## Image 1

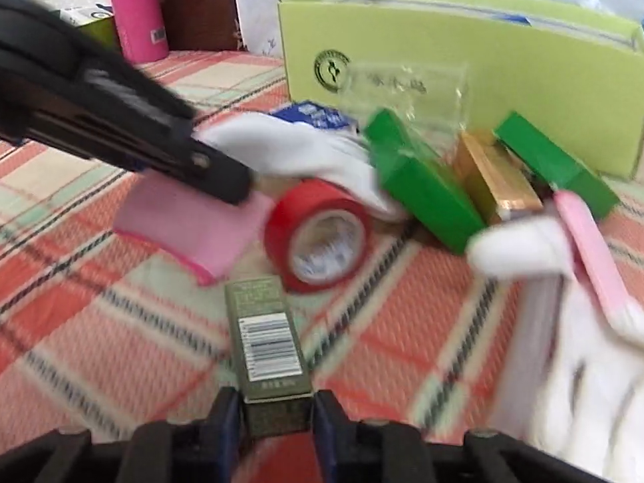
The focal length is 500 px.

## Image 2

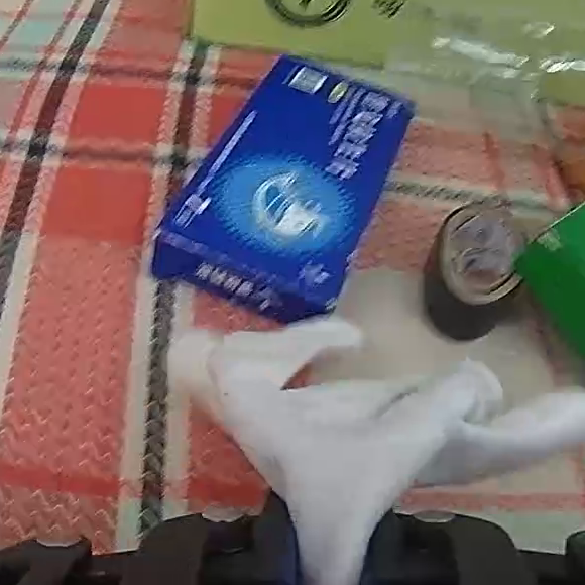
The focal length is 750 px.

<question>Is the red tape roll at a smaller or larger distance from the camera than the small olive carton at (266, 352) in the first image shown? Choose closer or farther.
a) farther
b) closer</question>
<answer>a</answer>
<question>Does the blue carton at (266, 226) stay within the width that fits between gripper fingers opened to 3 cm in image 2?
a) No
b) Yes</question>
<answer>a</answer>
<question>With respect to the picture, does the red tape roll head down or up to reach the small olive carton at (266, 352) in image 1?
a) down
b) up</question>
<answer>a</answer>
